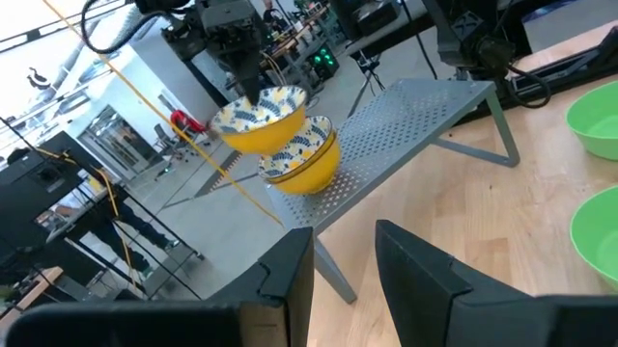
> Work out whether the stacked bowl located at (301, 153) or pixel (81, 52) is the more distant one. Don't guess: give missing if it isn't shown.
Pixel (81, 52)
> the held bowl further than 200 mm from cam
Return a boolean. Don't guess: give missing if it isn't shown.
True
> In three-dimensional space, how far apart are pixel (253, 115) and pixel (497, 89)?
Around 418 mm
